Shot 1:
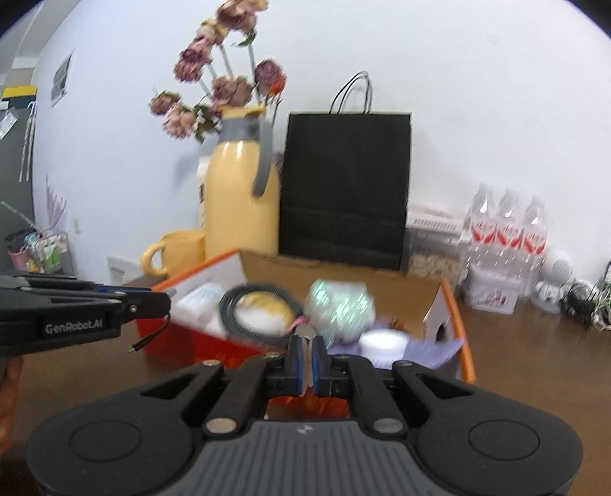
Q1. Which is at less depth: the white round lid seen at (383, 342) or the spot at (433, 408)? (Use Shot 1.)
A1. The spot at (433, 408)

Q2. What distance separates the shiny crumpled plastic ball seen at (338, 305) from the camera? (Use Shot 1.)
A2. 24.7 cm

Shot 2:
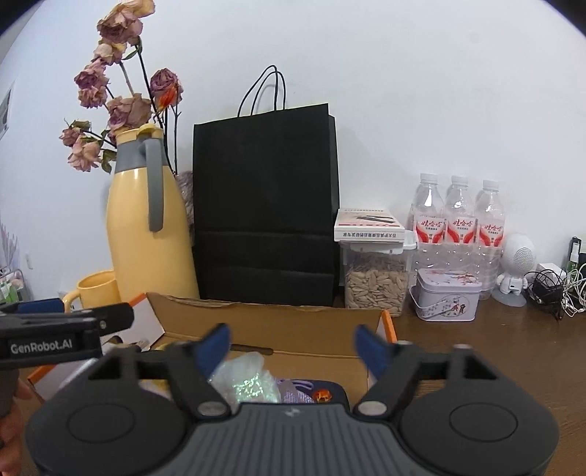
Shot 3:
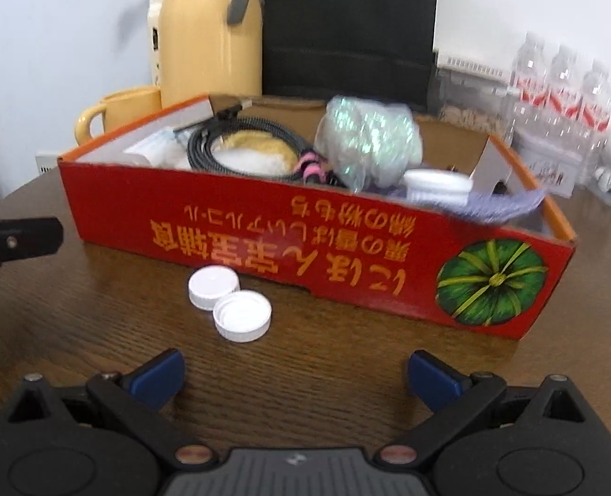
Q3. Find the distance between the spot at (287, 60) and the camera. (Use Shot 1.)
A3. 55.8 cm

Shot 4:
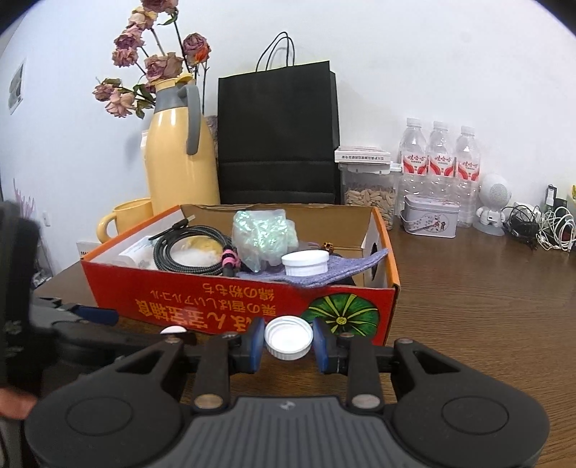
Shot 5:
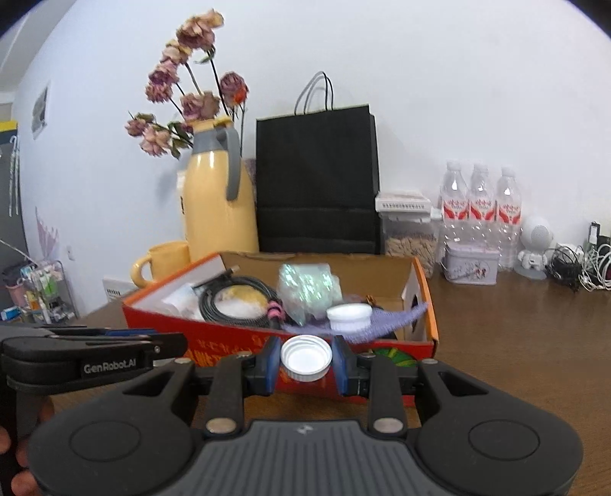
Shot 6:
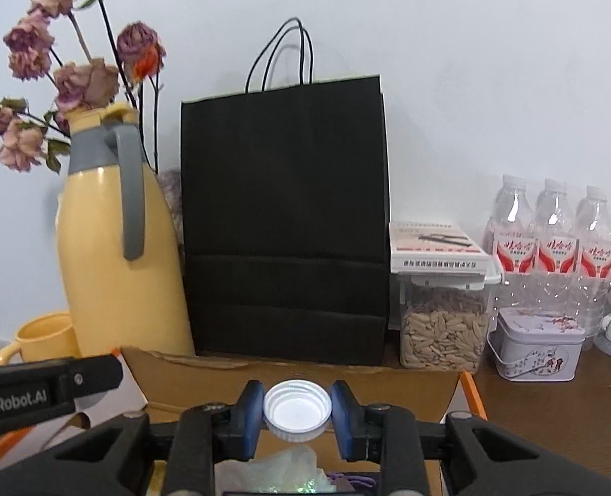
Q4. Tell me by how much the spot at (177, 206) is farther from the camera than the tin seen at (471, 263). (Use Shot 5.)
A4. 36.1 cm

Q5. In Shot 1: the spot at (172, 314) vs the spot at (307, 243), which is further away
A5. The spot at (307, 243)

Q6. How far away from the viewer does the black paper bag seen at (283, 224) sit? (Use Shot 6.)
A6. 42.8 cm

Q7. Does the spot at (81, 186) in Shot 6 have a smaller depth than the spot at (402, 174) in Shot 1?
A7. Yes

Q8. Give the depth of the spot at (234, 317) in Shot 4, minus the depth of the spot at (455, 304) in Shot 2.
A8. -15.5 cm

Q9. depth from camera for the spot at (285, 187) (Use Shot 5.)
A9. 56.4 cm

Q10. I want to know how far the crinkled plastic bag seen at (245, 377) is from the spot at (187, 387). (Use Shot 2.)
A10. 10.6 cm

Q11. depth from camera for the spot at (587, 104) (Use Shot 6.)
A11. 38.8 cm

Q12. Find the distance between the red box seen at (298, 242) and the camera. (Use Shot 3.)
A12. 17.8 cm

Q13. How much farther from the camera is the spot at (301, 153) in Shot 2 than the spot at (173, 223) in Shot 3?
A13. 18.8 cm

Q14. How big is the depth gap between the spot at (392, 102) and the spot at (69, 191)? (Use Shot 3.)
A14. 24.2 cm

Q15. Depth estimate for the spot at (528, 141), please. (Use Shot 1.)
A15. 41.4 cm

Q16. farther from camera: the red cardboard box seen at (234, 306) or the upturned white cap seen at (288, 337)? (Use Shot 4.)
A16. The red cardboard box

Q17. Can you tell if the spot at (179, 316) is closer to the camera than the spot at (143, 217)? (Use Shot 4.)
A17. Yes

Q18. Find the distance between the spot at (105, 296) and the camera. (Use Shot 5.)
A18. 115.0 cm

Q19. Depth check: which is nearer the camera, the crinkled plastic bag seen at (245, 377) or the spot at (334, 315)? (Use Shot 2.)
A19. The crinkled plastic bag seen at (245, 377)

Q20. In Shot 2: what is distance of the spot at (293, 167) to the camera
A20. 39.5 cm

